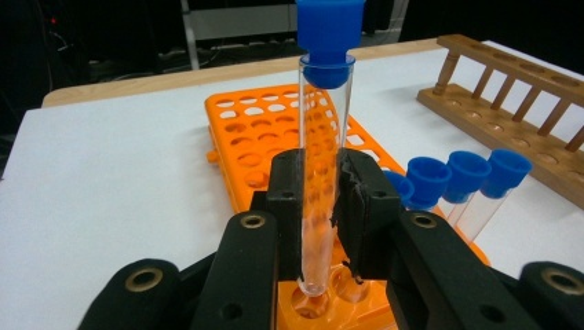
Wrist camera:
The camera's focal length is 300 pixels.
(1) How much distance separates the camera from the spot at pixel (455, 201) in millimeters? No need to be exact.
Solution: 129
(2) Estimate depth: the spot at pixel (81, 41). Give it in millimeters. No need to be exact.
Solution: 1638
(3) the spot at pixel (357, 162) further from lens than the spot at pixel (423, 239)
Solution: Yes.
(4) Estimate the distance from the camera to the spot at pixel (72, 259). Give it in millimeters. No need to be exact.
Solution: 208
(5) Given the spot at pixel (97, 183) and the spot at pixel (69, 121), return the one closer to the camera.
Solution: spot at pixel (97, 183)
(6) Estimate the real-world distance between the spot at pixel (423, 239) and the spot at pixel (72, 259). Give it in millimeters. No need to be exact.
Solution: 238
